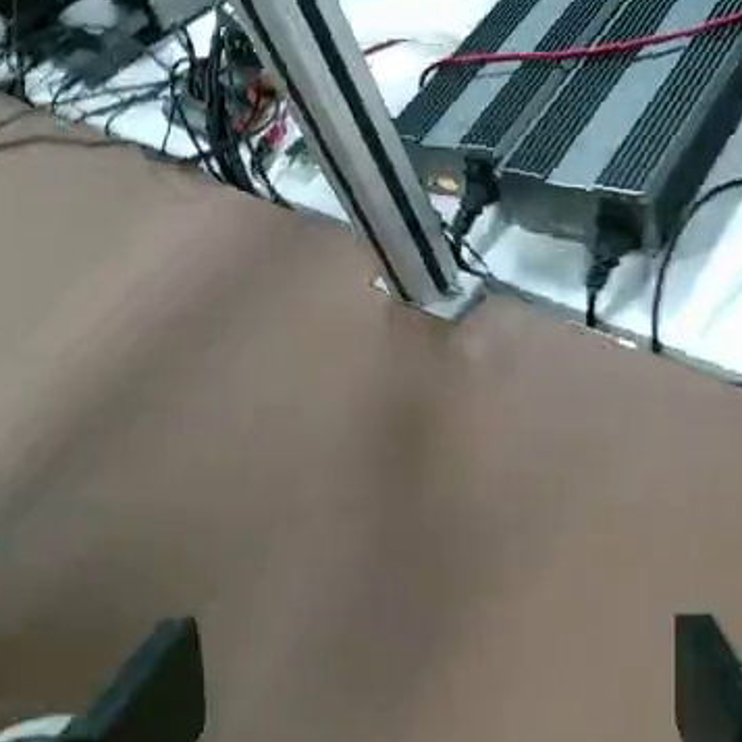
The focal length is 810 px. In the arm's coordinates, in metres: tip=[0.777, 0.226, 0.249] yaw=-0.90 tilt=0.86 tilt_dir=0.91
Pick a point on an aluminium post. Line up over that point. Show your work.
Aluminium post: pixel (321, 67)
Where the gripper would land: below the image
Error right in the image ≈ -0.091 m
Error up in the image ≈ 0.308 m
Image right, in the arm's axes = (cos(yaw), sin(yaw)) = (cos(-0.90), sin(-0.90)) = (0.622, -0.783)
Image up, in the arm's axes = (-sin(yaw), cos(yaw)) = (0.783, 0.622)
Move = error right × image right + error up × image up = -0.091 × (0.622, -0.783) + 0.308 × (0.783, 0.622) = (0.185, 0.263) m
New position = tip + move = (0.777, 0.226) + (0.185, 0.263) = (0.962, 0.489) m
Length of the move = √(0.185² + 0.263²) = 0.322 m
Lined up to begin with (within 0.02 m)? 0.322 ≥ 0.02, so no
